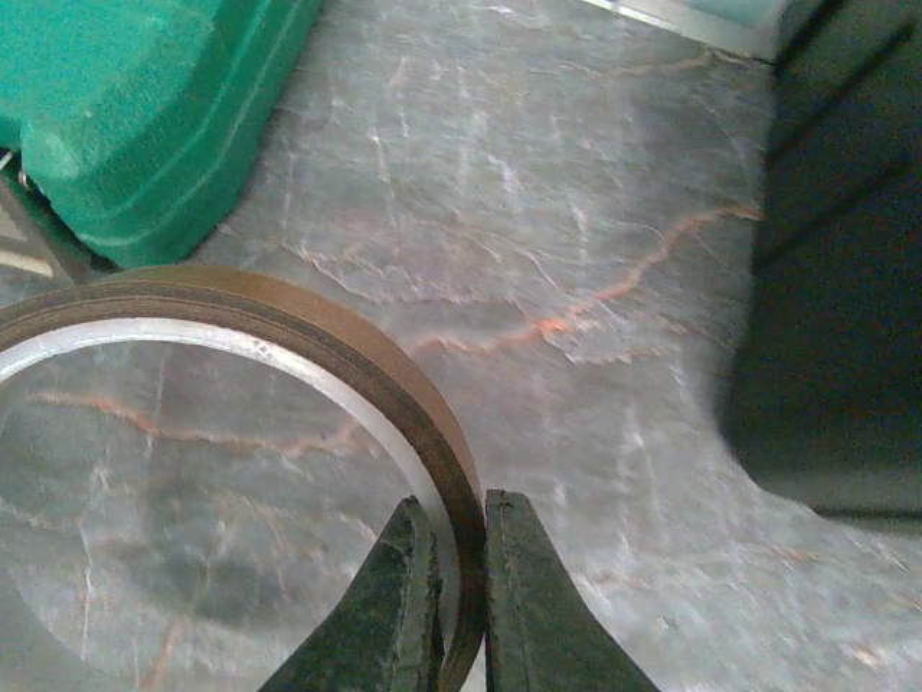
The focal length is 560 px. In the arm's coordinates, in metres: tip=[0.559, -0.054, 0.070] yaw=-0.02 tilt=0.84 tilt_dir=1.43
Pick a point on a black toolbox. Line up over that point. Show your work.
Black toolbox: pixel (850, 289)
Spot straight below the gripper: (473, 549)
Error right in the image ≈ 0.082 m
Error up in the image ≈ 0.054 m
Image right, in the arm's axes = (cos(yaw), sin(yaw)) = (cos(-0.02), sin(-0.02)) = (1.000, -0.020)
Image up, in the arm's axes = (-sin(yaw), cos(yaw)) = (0.020, 1.000)
Move = error right · image right + error up · image up = 0.082 · (1.000, -0.020) + 0.054 · (0.020, 1.000) = (0.083, 0.052) m
Target = tip + move = (0.559, -0.054) + (0.083, 0.052) = (0.642, -0.002) m
Length of the move = √(0.083² + 0.052²) = 0.098 m
Lined up before the move (within 0.02 m)? 0.098 ≥ 0.02, so no
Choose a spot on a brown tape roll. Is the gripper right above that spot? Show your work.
Brown tape roll: pixel (362, 339)
Spot straight below the gripper: (473, 549)
Error right in the image ≈ -0.020 m
Error up in the image ≈ 0.030 m
Image right, in the arm's axes = (cos(yaw), sin(yaw)) = (cos(-0.02), sin(-0.02)) = (1.000, -0.020)
Image up, in the arm's axes = (-sin(yaw), cos(yaw)) = (0.020, 1.000)
Move = error right · image right + error up · image up = -0.020 · (1.000, -0.020) + 0.030 · (0.020, 1.000) = (-0.019, 0.030) m
Target = tip + move = (0.559, -0.054) + (-0.019, 0.030) = (0.540, -0.024) m
Length of the move = √((-0.019)² + 0.030²) = 0.036 m
Lined up (within 0.02 m)? 0.036 ≥ 0.02, so no
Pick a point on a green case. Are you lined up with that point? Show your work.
Green case: pixel (146, 101)
Spot straight below the gripper: (473, 549)
Error right in the image ≈ -0.070 m
Error up in the image ≈ 0.088 m
Image right, in the arm's axes = (cos(yaw), sin(yaw)) = (cos(-0.02), sin(-0.02)) = (1.000, -0.020)
Image up, in the arm's axes = (-sin(yaw), cos(yaw)) = (0.020, 1.000)
Move = error right · image right + error up · image up = -0.070 · (1.000, -0.020) + 0.088 · (0.020, 1.000) = (-0.068, 0.089) m
Target = tip + move = (0.559, -0.054) + (-0.068, 0.089) = (0.491, 0.035) m
Length of the move = √((-0.068)² + 0.089²) = 0.112 m
Lined up (within 0.02 m)? 0.112 ≥ 0.02, so no
